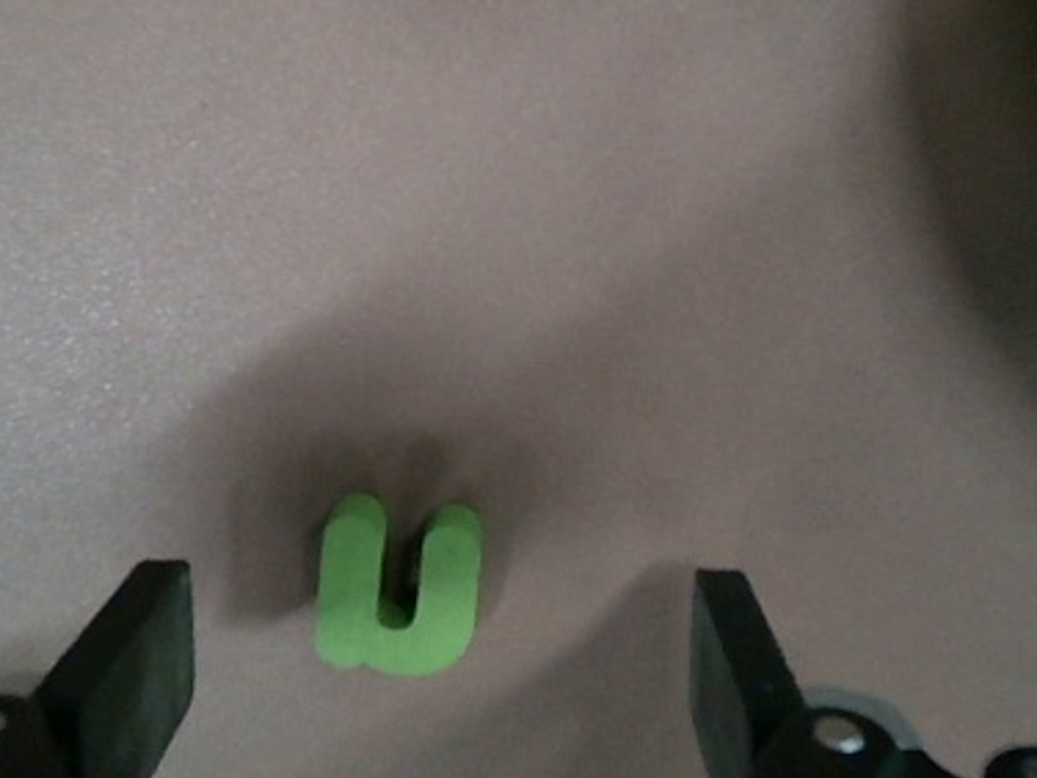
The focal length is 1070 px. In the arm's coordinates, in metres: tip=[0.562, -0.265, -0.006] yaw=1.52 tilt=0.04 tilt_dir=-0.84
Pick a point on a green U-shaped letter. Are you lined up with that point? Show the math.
Green U-shaped letter: at (373, 633)
Spot straight below the gripper: (440, 637)
Gap right in the picture ≈ -0.008 m
Gap up in the picture ≈ 0.006 m
Picture right, in the arm's axes = (cos(yaw), sin(yaw)) = (cos(1.52), sin(1.52)) = (0.051, 0.999)
Picture up, in the arm's axes = (-sin(yaw), cos(yaw)) = (-0.999, 0.051)
Move = gap right · picture right + gap up · picture up = -0.008 · (0.051, 0.999) + 0.006 · (-0.999, 0.051) = (-0.006, -0.008) m
New position = tip + move = (0.562, -0.265) + (-0.006, -0.008) = (0.556, -0.273) m
Length of the move = √((-0.006)² + (-0.008)²) = 0.010 m
Lined up (within 0.02 m)? 0.010 < 0.02, so yes
